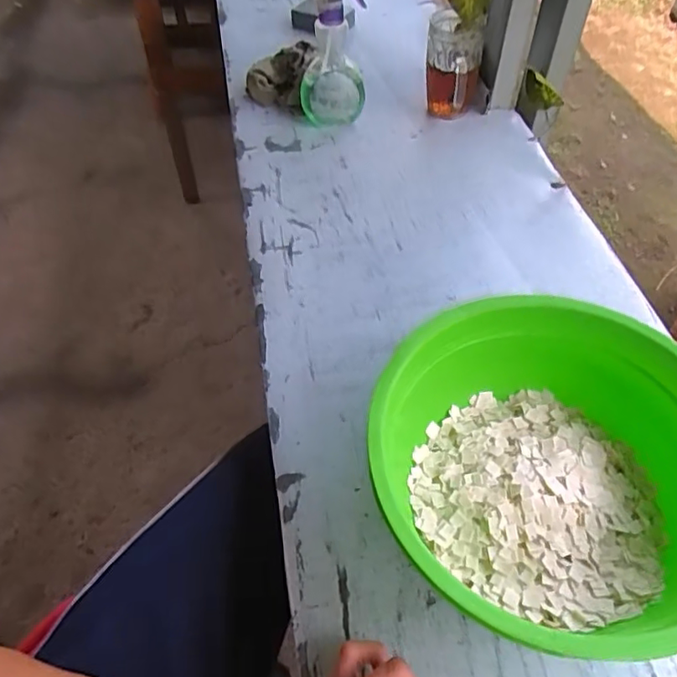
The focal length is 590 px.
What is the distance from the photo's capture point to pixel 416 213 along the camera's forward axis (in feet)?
2.31

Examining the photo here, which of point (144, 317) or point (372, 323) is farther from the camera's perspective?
point (144, 317)

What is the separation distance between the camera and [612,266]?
640mm

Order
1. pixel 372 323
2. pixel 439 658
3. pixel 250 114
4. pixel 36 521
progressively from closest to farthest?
pixel 439 658
pixel 372 323
pixel 250 114
pixel 36 521

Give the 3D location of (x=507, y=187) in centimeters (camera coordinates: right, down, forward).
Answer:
(21.9, -19.5, 74.8)

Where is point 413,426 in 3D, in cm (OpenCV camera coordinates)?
(6.2, 7.1, 47.7)

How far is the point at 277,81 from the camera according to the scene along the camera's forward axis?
873 millimetres

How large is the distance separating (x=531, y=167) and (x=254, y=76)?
41.8 cm

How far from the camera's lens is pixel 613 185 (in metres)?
2.36

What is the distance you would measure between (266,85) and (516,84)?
369mm

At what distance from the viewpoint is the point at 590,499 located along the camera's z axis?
43.6cm

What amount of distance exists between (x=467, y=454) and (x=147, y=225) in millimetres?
1605

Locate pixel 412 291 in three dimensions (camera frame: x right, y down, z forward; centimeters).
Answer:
(8.1, -5.0, 62.6)

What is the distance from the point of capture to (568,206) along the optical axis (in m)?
0.72

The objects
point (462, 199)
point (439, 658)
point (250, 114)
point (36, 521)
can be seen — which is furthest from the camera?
point (36, 521)

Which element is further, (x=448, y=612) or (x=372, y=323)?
(x=372, y=323)

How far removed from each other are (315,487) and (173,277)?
52.04 inches

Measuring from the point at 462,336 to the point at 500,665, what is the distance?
0.24m

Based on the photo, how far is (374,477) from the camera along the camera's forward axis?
38.8 centimetres

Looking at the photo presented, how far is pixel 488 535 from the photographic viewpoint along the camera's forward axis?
42.5 centimetres

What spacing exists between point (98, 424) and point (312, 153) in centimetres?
88.9

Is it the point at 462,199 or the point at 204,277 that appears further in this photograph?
the point at 204,277

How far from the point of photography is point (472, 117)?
0.87m
